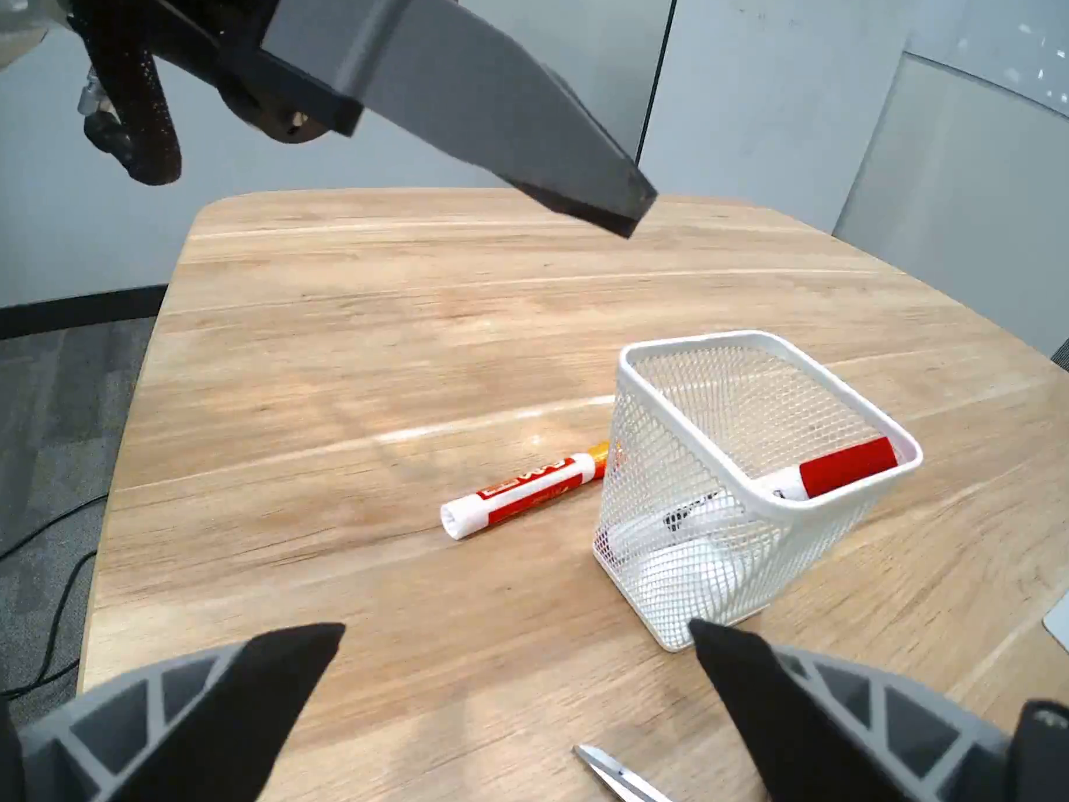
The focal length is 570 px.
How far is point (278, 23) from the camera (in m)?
0.097
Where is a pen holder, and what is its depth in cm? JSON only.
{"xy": [696, 537], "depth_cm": 20.4}
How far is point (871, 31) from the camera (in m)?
1.885
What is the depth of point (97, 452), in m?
1.301
